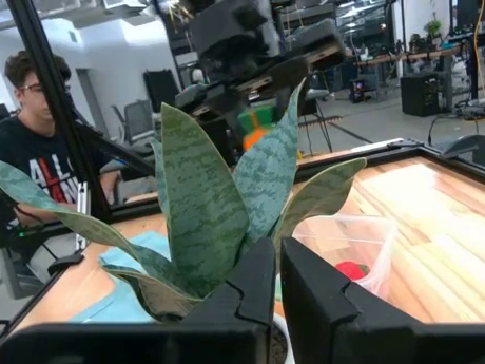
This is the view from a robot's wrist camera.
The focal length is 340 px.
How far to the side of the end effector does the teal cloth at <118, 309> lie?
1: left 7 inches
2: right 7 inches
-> 1: left 7 inches
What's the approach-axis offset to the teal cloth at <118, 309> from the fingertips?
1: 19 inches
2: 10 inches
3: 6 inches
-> 2: 10 inches
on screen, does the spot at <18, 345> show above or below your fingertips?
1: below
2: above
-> 1: below
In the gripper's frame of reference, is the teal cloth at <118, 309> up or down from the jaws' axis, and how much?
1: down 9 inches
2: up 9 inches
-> 1: down 9 inches
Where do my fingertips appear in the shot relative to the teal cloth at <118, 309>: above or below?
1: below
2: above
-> 2: above
